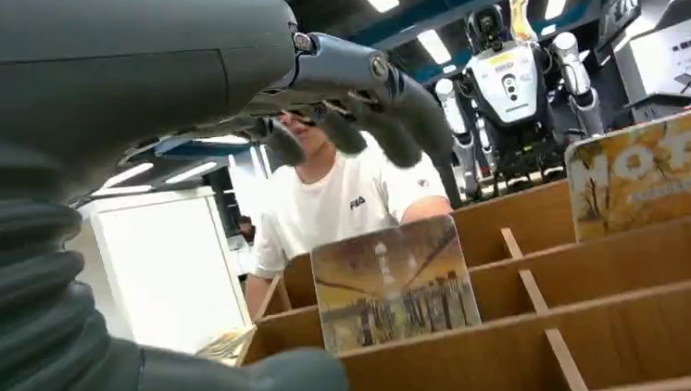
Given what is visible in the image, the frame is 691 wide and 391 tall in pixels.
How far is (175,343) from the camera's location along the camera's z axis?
1.866 ft

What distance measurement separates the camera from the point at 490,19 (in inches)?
73.62

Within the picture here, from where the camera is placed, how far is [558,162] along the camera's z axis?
1812 millimetres

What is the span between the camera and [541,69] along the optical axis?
1.77 m

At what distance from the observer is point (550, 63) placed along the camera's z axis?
1820 millimetres
